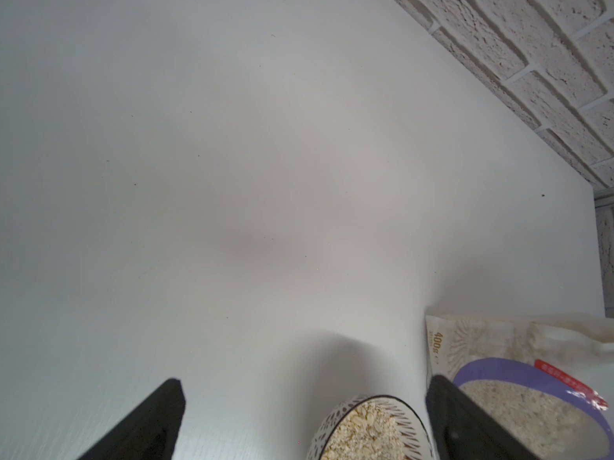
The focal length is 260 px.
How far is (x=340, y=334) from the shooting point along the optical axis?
259 millimetres

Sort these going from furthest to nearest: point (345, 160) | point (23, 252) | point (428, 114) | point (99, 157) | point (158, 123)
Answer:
point (428, 114) > point (345, 160) > point (158, 123) > point (99, 157) > point (23, 252)

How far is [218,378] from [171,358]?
39 mm

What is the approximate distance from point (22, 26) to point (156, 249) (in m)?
0.184

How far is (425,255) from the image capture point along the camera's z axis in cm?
32.8

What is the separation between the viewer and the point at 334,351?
252 millimetres

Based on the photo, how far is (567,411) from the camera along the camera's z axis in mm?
206

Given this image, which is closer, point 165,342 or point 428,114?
point 165,342

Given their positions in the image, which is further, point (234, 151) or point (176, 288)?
point (234, 151)

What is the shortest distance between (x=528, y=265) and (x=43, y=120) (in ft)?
1.986

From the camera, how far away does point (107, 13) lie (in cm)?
22.8

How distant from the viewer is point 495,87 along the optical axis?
48.1 cm

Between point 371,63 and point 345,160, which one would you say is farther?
point 371,63

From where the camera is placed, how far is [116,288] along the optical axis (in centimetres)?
19.2

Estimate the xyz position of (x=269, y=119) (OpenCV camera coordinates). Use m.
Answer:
(-0.039, -0.107, 0.273)

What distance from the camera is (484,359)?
9.91 inches

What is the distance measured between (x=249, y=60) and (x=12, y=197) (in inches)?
8.79

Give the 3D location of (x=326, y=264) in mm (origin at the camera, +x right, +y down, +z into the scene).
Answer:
(19, 33, 267)

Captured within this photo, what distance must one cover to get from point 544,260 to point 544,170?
0.599ft

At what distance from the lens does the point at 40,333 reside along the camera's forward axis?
0.171 metres

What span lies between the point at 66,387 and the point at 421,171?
15.68 inches

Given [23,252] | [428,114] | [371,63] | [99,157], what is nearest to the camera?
[23,252]

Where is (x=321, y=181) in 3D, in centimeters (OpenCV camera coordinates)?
(1.5, -4.9, 28.5)
